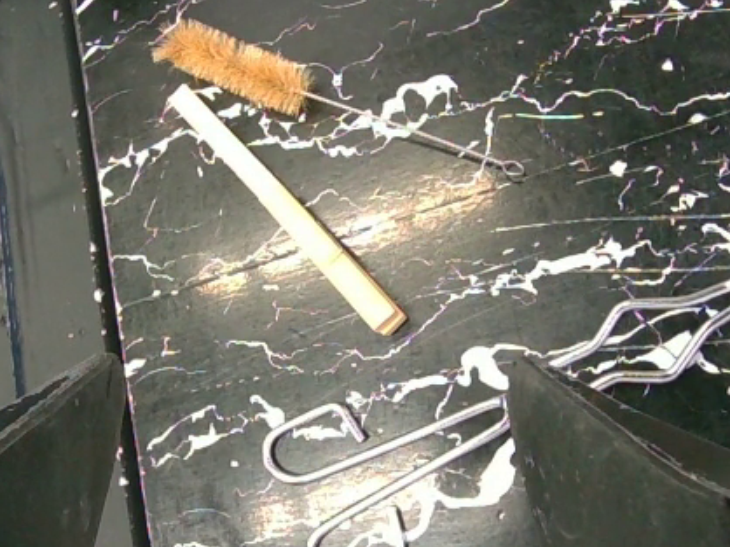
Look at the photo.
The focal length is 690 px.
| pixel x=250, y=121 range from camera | 357 millimetres |
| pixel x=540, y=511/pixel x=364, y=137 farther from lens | Pixel x=364, y=137 |
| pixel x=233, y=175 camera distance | 354 millimetres |
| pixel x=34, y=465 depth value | 99 millimetres |
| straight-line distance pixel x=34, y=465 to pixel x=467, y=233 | 237 millimetres |
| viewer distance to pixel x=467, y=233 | 311 millimetres |
